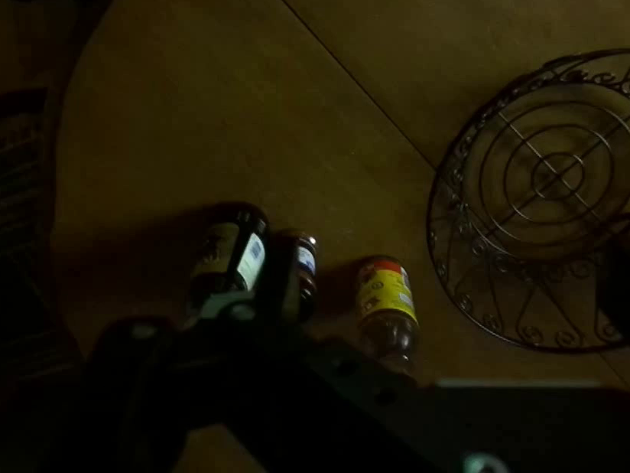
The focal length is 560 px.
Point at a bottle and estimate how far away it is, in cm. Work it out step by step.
Pixel: (386, 309)
Edge pixels: (357, 319), (414, 312)
Size in the image = √((414 − 357)² + (319 − 312)²) = 57 px
Physical size ≈ 5.6 cm
Depth = focal length × physical size ÷ size in the image = 560 × 5.6 ÷ 57 = 55.0 cm
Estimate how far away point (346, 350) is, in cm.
9.6
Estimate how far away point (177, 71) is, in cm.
55.1
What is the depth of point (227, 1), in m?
0.53
